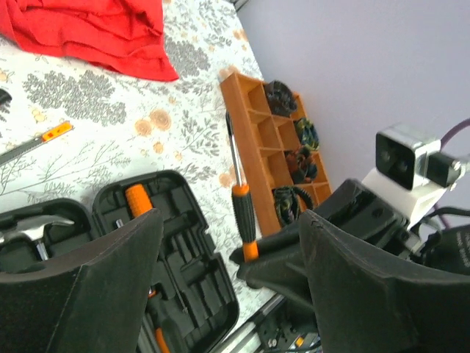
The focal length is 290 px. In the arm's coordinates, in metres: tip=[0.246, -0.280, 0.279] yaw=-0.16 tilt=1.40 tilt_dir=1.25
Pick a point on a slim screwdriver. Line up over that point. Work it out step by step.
Slim screwdriver: at (240, 190)
Where the gripper would land: (70, 272)
Gap right in the image ≈ 0.018 m
Gap up in the image ≈ 0.024 m
Image right, in the arm's axes = (cos(yaw), sin(yaw)) = (cos(-0.16), sin(-0.16)) = (0.987, -0.159)
Image up, in the arm's axes = (-sin(yaw), cos(yaw)) = (0.159, 0.987)
Move = gap right × image right + gap up × image up = 0.018 × (0.987, -0.159) + 0.024 × (0.159, 0.987) = (0.022, 0.021) m
New position = tip + move = (0.246, -0.280) + (0.022, 0.021) = (0.268, -0.259) m
Distance to move = √(0.022² + 0.021²) = 0.030 m
Lined up before moving (within 0.02 m)? 0.030 ≥ 0.02, so no
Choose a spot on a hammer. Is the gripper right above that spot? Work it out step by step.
Hammer: at (30, 228)
Where the gripper would land: (70, 272)
Gap right in the image ≈ -0.053 m
Gap up in the image ≈ 0.036 m
Image right, in the arm's axes = (cos(yaw), sin(yaw)) = (cos(-0.16), sin(-0.16)) = (0.987, -0.159)
Image up, in the arm's axes = (-sin(yaw), cos(yaw)) = (0.159, 0.987)
Move = gap right × image right + gap up × image up = -0.053 × (0.987, -0.159) + 0.036 × (0.159, 0.987) = (-0.047, 0.044) m
New position = tip + move = (0.246, -0.280) + (-0.047, 0.044) = (0.199, -0.236) m
Distance to move = √((-0.047)² + 0.044²) = 0.064 m
Lined up (within 0.02 m)? 0.064 ≥ 0.02, so no
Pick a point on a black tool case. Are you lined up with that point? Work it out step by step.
Black tool case: at (203, 282)
Where the gripper would land: (70, 272)
Gap right in the image ≈ 0.170 m
Gap up in the image ≈ 0.001 m
Image right, in the arm's axes = (cos(yaw), sin(yaw)) = (cos(-0.16), sin(-0.16)) = (0.987, -0.159)
Image up, in the arm's axes = (-sin(yaw), cos(yaw)) = (0.159, 0.987)
Move = gap right × image right + gap up × image up = 0.170 × (0.987, -0.159) + 0.001 × (0.159, 0.987) = (0.168, -0.026) m
New position = tip + move = (0.246, -0.280) + (0.168, -0.026) = (0.414, -0.306) m
Distance to move = √(0.168² + (-0.026)²) = 0.170 m
Lined up (within 0.02 m)? 0.170 ≥ 0.02, so no
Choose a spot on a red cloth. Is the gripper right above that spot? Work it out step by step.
Red cloth: at (116, 34)
Where the gripper would land: (70, 272)
Gap right in the image ≈ -0.023 m (measured in the arm's xy plane; from this camera angle, the point appears right of the landing spot)
Gap up in the image ≈ 0.365 m
Image right, in the arm's axes = (cos(yaw), sin(yaw)) = (cos(-0.16), sin(-0.16)) = (0.987, -0.159)
Image up, in the arm's axes = (-sin(yaw), cos(yaw)) = (0.159, 0.987)
Move = gap right × image right + gap up × image up = -0.023 × (0.987, -0.159) + 0.365 × (0.159, 0.987) = (0.035, 0.364) m
New position = tip + move = (0.246, -0.280) + (0.035, 0.364) = (0.281, 0.084) m
Distance to move = √(0.035² + 0.364²) = 0.366 m
Lined up (within 0.02 m)? 0.366 ≥ 0.02, so no
